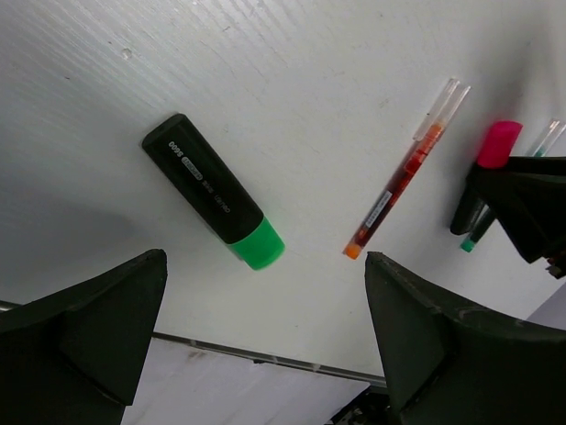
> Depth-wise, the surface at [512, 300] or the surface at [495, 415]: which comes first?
the surface at [495, 415]
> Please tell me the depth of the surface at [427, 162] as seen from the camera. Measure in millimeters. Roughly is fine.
267 millimetres
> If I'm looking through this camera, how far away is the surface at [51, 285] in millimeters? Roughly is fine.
178 millimetres
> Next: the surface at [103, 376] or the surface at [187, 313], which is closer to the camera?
the surface at [103, 376]
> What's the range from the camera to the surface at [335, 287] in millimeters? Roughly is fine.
300 millimetres
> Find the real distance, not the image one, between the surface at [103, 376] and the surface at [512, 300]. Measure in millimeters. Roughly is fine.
616 millimetres
